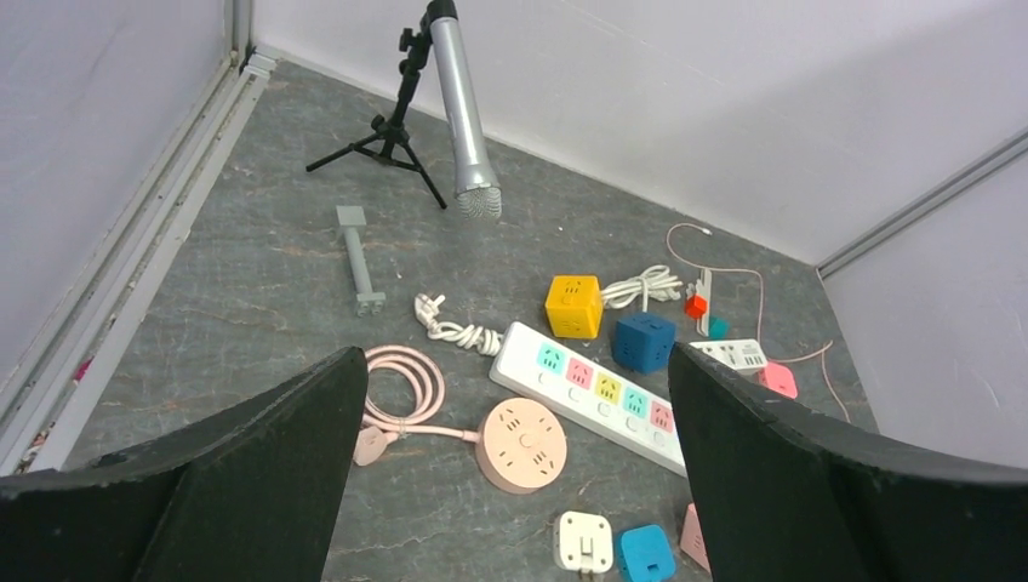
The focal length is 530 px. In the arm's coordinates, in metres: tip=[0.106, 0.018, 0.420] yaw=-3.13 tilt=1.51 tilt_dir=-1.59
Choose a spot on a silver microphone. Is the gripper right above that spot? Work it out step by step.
Silver microphone: at (477, 184)
Spot straight below the gripper: (319, 565)
Offset right in the image ≈ 0.061 m
Offset up in the image ≈ 0.320 m
Image right, in the arm's axes = (cos(yaw), sin(yaw)) = (cos(-3.13), sin(-3.13)) = (-1.000, -0.012)
Image up, in the arm's axes = (-sin(yaw), cos(yaw)) = (0.012, -1.000)
Move = offset right × image right + offset up × image up = 0.061 × (-1.000, -0.012) + 0.320 × (0.012, -1.000) = (-0.057, -0.321) m
Goal = tip + move = (0.106, 0.018) + (-0.057, -0.321) = (0.049, -0.303) m
Distance to move = √((-0.057)² + (-0.321)²) = 0.326 m
Lined up (within 0.02 m)? 0.326 ≥ 0.02, so no
